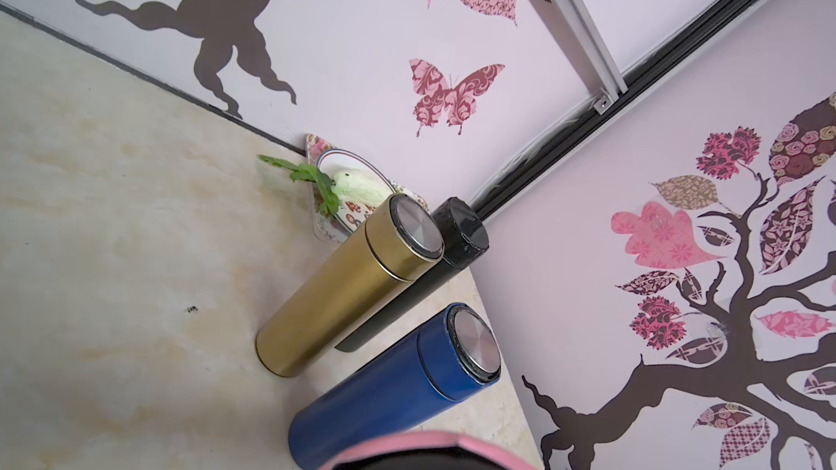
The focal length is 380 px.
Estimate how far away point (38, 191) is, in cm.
31.9
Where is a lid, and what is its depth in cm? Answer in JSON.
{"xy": [459, 223], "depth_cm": 35.9}
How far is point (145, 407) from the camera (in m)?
0.302
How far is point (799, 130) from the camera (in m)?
0.580
